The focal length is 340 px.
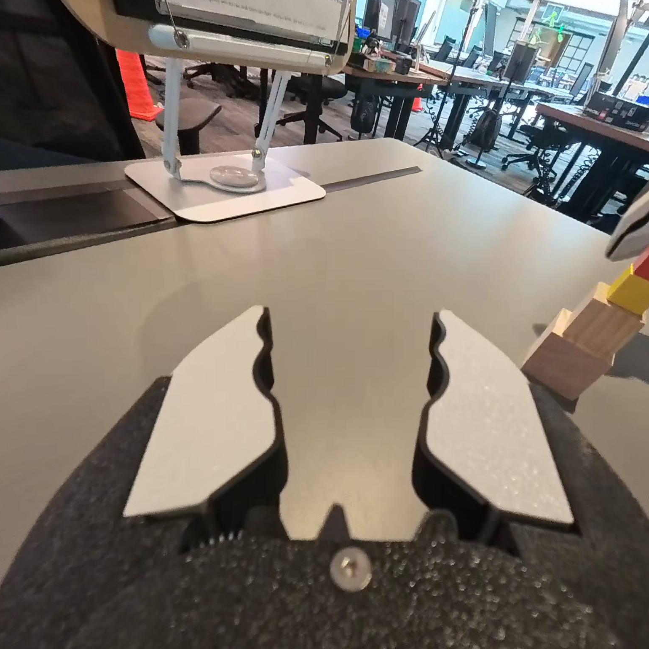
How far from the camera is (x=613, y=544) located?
0.051 metres

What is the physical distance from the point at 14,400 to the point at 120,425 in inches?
7.52

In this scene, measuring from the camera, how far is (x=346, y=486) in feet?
0.660

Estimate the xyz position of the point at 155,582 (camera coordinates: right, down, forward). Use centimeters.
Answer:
(-2.3, 3.6, 4.9)

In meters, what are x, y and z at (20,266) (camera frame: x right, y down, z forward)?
(-0.240, -0.045, 0.301)

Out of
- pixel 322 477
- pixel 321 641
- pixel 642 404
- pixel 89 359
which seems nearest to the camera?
pixel 321 641

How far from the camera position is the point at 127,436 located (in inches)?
3.00

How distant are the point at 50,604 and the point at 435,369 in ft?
0.295

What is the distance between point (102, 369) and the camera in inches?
9.45

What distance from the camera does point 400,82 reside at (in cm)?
251.1

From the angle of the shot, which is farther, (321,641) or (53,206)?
(53,206)

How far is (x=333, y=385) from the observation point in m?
0.257

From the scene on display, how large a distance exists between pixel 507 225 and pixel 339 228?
324mm

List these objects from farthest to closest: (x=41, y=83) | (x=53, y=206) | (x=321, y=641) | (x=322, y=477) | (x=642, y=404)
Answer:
(x=41, y=83) > (x=53, y=206) > (x=642, y=404) > (x=322, y=477) > (x=321, y=641)

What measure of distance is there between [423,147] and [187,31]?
13.234ft

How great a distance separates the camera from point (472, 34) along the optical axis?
13.232 feet

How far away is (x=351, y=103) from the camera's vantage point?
481.0 centimetres

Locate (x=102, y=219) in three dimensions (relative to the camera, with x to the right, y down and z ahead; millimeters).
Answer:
(-218, -104, 371)

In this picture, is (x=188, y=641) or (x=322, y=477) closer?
(x=188, y=641)

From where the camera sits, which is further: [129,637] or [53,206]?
[53,206]

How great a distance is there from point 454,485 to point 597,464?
30mm

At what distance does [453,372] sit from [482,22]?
5575 millimetres

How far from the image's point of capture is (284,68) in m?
0.407
